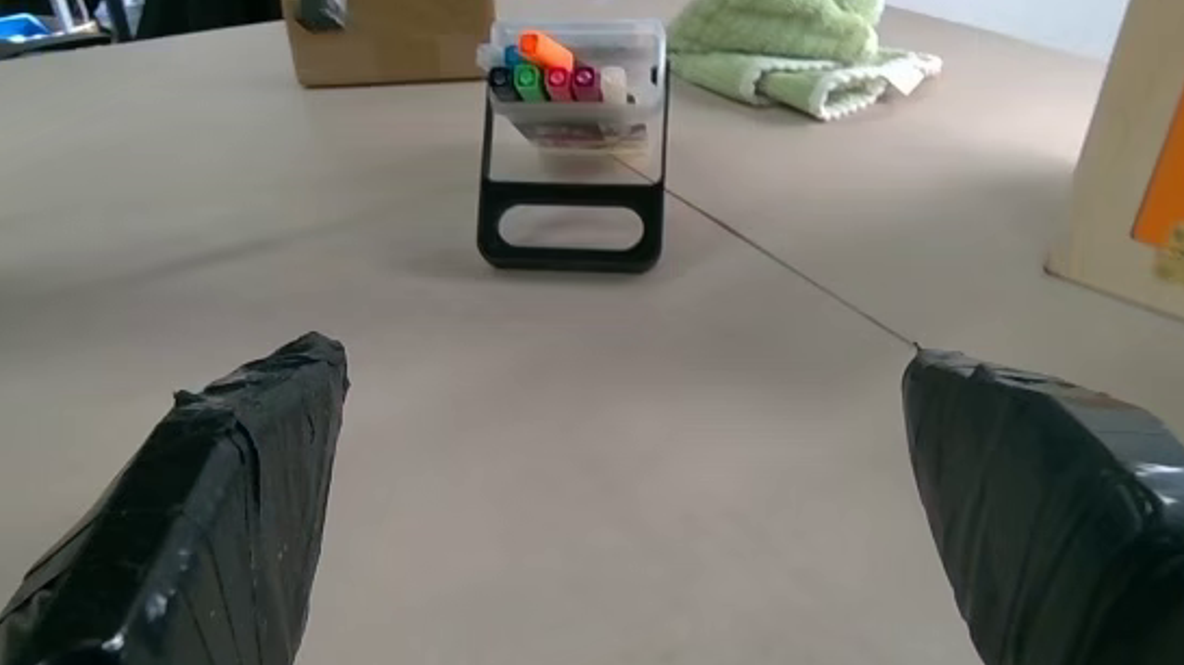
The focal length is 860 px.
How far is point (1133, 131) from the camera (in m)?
0.287
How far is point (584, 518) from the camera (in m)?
0.234
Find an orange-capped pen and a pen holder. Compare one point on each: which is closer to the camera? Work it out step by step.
Orange-capped pen: pixel (541, 50), depth ≈ 32.1 cm
Pen holder: pixel (567, 159), depth ≈ 39.7 cm
Comparison: 32.1 < 39.7
Answer: orange-capped pen
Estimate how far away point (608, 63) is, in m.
0.334
